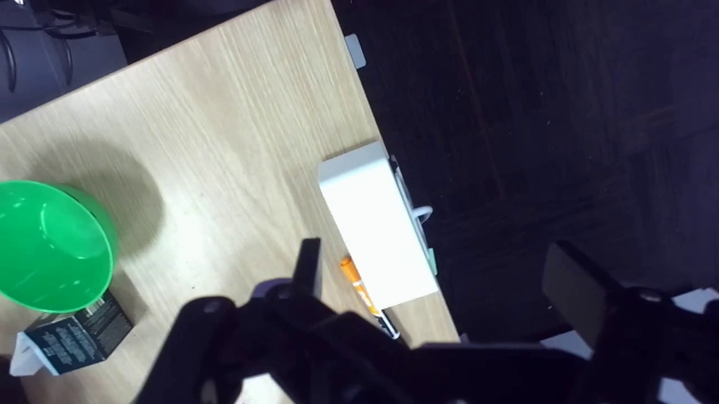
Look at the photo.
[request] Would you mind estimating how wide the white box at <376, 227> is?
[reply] ~3.0 inches
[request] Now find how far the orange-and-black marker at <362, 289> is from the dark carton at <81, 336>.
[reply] ~13.2 inches
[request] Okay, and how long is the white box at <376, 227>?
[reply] ~7.0 inches
